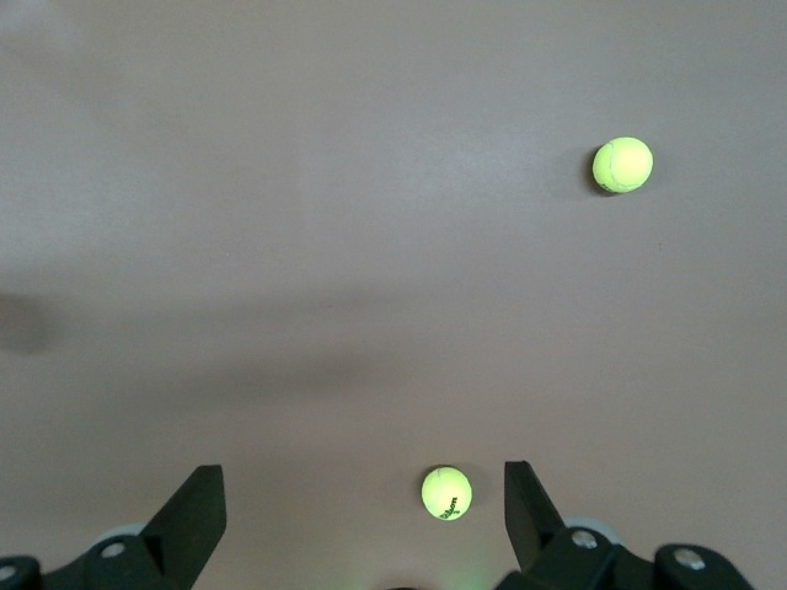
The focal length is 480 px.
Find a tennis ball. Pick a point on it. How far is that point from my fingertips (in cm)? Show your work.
Where the fingertips would meet: pixel (365, 470), depth ≈ 16.4 cm
Tennis ball: pixel (624, 159), depth ≈ 56.1 cm
Ahead = object depth - fingertip depth = 56.1 - 16.4 = 39.7 cm
Right of the fingertips ≈ 28.1 cm
Down from the fingertips ≈ -22.4 cm
Straight-line distance = √(ahead² + right² + down²) = √(39.7² + 28.1² + (-22.4)²) = 53.5 cm
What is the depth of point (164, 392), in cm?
67.4
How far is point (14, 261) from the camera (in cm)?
64.3
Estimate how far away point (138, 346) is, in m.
0.663
